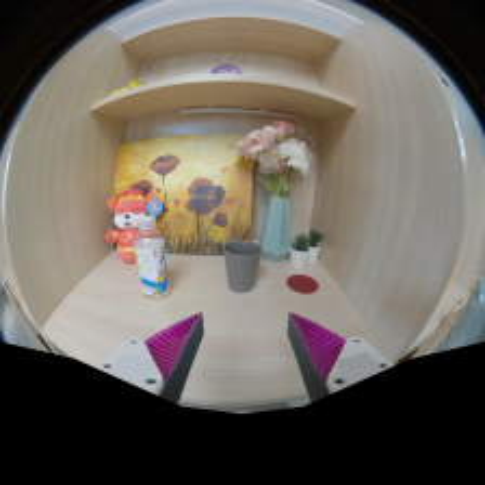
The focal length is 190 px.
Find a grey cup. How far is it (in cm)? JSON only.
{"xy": [241, 265], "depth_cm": 39.9}
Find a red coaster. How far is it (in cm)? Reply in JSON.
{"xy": [302, 282], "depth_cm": 48.8}
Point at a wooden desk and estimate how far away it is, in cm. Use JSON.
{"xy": [228, 325], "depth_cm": 33.7}
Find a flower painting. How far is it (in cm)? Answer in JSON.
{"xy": [191, 200], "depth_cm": 57.4}
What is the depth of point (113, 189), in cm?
55.5
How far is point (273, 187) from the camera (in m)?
0.52
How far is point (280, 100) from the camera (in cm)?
42.1
